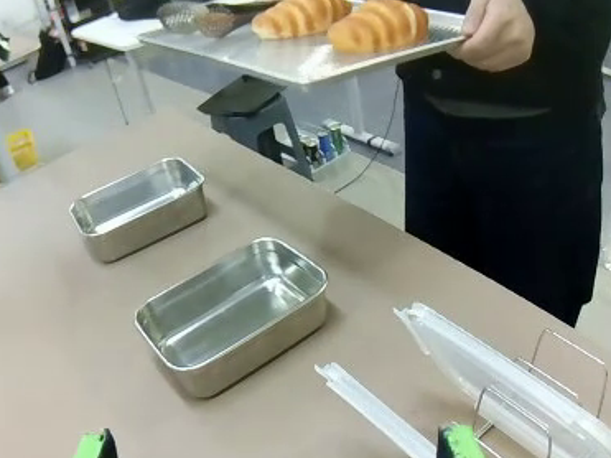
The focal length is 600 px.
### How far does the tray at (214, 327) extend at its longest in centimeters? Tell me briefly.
About 19.0 cm, I think.

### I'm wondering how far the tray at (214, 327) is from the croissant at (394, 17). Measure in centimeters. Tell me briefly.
Just about 37.4 cm.

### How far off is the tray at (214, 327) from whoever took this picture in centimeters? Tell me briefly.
65.4 cm, roughly.

